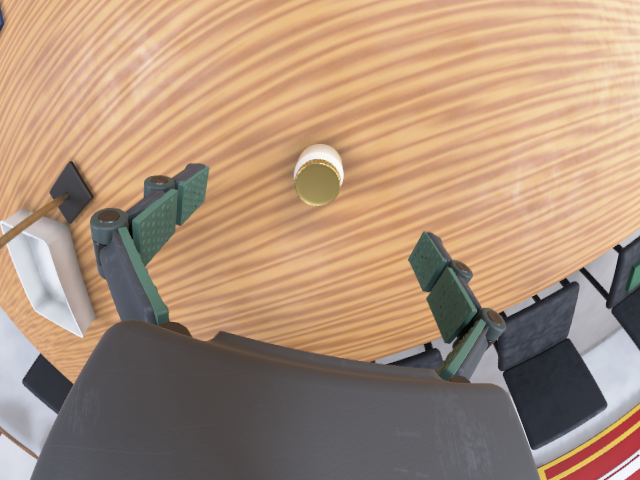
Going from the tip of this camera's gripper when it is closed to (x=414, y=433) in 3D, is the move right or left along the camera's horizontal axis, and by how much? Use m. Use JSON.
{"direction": "right", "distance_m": 0.019}

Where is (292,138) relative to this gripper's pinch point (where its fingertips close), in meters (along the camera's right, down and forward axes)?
(-0.035, -0.122, 0.193)

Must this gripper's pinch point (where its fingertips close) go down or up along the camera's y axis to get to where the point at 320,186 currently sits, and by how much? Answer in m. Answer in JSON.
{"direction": "up", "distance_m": 0.043}

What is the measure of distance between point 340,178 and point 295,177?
0.186ft

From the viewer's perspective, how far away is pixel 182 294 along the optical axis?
1.692 feet

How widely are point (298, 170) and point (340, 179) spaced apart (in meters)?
0.048

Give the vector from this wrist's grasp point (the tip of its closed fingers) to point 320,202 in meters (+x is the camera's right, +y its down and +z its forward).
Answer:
(0.003, -0.027, 0.143)

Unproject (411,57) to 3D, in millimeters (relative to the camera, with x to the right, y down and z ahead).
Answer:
(119, -238, 299)

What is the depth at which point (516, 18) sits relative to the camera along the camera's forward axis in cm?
24.4

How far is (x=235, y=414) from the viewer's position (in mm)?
34

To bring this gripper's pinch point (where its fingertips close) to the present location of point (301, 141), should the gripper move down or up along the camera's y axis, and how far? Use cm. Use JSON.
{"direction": "up", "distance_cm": 11.8}

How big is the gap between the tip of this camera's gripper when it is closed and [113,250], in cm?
11.5

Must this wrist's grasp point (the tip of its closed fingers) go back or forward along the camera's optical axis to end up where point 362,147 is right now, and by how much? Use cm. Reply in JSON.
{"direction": "forward", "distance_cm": 19.7}

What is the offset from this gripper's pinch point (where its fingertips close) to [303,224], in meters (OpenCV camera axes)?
(-0.023, -0.009, 0.259)

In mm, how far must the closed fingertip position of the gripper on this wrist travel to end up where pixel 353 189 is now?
241

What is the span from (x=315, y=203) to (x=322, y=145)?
9.1 cm

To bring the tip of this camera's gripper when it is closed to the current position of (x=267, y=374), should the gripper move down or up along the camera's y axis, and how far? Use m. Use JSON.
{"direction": "down", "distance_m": 0.037}

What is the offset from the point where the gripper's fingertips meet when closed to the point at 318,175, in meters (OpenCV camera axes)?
(0.001, -0.054, 0.127)

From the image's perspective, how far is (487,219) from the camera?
1.353 feet

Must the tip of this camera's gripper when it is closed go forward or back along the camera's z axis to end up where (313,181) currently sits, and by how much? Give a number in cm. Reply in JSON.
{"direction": "forward", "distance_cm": 13.1}
